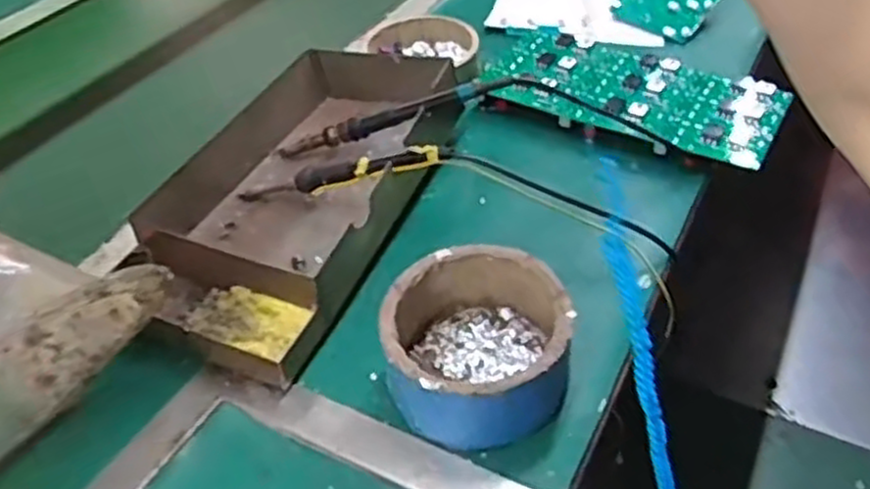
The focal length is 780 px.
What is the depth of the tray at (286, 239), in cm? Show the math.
Opposite edges: (414, 58), (214, 365)
Physical span ≈ 30.6 cm
Span in pixels = √((414 − 214)² + (365 − 58)²) = 366 px
Distance = focal length × physical span / span in pixels = 780 × 30.6 / 366 = 65.2 cm
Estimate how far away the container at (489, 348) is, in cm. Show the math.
Opposite edges: (477, 244), (477, 450)
Physical span ≈ 13.7 cm
Span in pixels = 450 − 244 = 206 px
Distance = focal length × physical span / span in pixels = 780 × 13.7 / 206 = 51.9 cm
